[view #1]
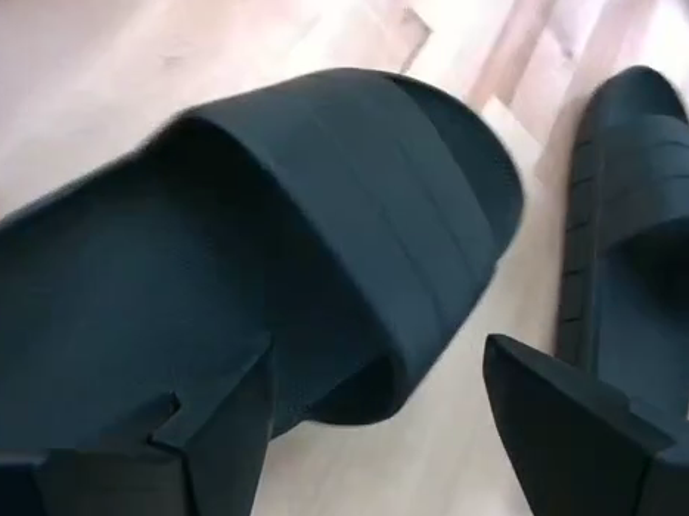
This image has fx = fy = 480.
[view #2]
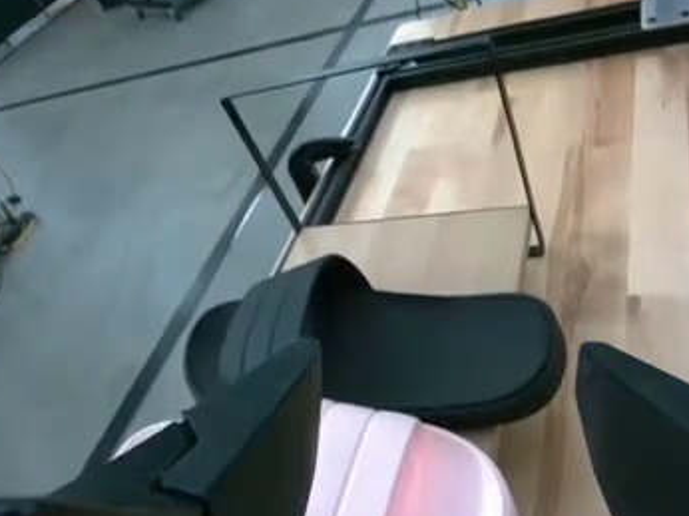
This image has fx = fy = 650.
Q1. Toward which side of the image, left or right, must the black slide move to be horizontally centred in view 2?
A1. Left

